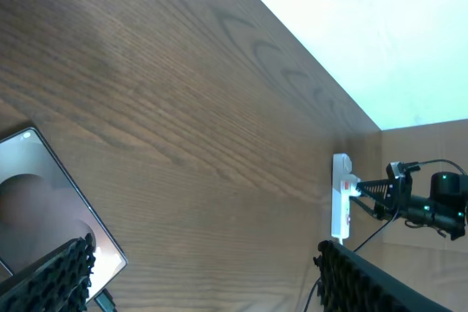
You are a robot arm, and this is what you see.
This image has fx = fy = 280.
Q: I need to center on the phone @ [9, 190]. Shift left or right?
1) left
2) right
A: 1
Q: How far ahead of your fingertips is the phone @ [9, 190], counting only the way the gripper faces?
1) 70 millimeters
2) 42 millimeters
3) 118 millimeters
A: 3
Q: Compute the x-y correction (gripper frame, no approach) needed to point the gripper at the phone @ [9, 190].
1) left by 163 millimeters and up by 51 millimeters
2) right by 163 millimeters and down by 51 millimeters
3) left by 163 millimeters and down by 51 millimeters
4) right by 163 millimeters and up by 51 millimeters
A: 3
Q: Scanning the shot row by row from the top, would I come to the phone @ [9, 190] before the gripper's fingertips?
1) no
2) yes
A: 2
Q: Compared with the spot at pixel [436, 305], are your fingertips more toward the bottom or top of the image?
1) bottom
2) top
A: 2
